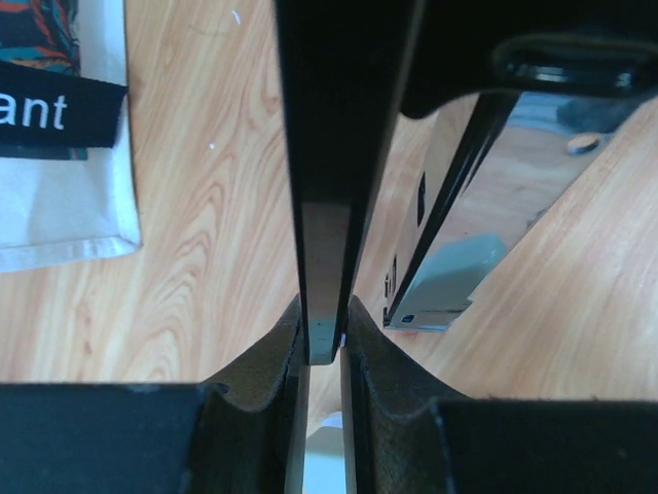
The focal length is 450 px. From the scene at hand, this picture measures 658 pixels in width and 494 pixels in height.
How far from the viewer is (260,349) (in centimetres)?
9.5

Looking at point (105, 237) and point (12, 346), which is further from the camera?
point (12, 346)

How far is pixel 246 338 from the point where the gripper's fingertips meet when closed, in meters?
0.117

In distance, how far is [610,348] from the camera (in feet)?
0.558

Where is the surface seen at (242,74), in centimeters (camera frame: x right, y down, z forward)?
(-4.3, -8.6, 22.2)

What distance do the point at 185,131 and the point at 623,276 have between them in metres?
0.218

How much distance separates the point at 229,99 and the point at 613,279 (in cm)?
19.1

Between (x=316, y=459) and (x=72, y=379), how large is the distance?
0.237m

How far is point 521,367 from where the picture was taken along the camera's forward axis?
186mm

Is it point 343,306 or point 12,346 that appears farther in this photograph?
point 12,346

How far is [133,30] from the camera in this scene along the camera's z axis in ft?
0.814

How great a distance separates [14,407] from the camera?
32mm

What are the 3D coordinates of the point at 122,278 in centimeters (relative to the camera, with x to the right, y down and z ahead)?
(-13.4, 2.0, 28.9)

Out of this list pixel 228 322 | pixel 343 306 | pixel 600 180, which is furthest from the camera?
pixel 228 322

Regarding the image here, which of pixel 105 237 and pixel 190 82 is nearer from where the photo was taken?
pixel 190 82

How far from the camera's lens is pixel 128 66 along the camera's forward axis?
0.835 ft

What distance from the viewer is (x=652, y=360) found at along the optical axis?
16.4 cm

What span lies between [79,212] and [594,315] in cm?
25.8

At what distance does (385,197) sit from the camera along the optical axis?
0.657 ft

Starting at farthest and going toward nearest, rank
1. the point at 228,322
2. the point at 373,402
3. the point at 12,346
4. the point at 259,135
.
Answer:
the point at 12,346 > the point at 228,322 > the point at 259,135 > the point at 373,402

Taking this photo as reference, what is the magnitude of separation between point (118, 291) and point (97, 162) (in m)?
0.089

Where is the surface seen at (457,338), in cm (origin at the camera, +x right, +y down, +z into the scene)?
(5.7, 4.0, 19.7)

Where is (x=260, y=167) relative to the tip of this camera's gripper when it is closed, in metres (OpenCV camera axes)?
(-0.034, -0.059, 0.077)

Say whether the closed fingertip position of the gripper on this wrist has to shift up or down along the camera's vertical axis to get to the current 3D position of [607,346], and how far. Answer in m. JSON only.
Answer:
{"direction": "down", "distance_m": 0.020}

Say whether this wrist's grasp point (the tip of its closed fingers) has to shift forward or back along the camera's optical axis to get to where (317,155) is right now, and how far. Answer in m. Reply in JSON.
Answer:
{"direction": "back", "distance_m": 0.102}

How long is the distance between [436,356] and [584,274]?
7.1 centimetres

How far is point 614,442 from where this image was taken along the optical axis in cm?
3.1
